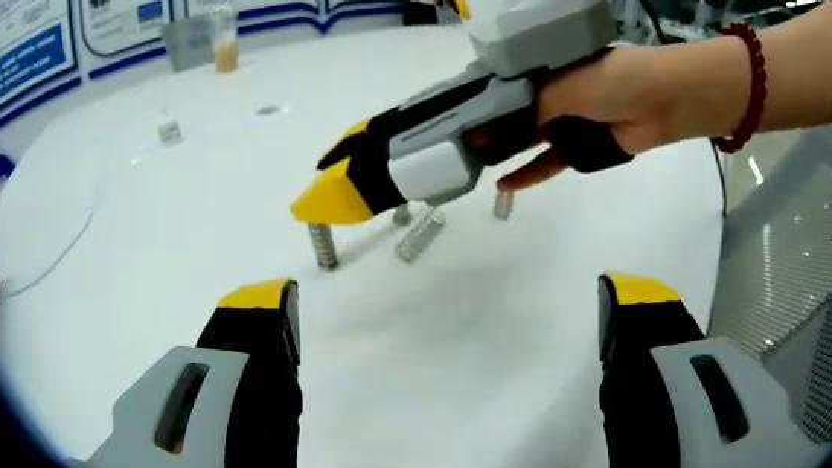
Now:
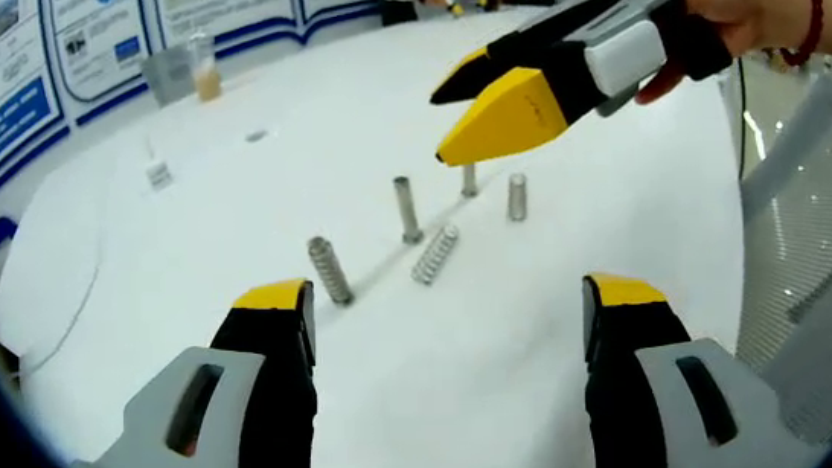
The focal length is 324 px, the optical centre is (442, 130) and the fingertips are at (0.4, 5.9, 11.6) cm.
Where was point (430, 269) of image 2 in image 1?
[415, 249]
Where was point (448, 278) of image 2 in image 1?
[432, 259]
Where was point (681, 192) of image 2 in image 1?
[664, 211]
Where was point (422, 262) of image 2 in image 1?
[407, 242]
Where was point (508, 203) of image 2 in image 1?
[494, 201]
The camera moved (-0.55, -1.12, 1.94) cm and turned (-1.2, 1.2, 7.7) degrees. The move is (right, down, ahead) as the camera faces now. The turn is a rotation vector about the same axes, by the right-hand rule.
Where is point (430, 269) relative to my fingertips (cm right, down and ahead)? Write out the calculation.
Match in image 1: (415, 249)
Lens distortion: too large to triangulate
Depth by eye: about 21.0 cm
Right of the camera: about -0.8 cm
Down from the camera: about 9.7 cm
Offset = (right, down, depth) - fingertips = (-0.8, 9.7, 21.0) - (0.4, 5.9, 11.6) = (-1.2, 3.8, 9.4) cm
Between the fingers? no
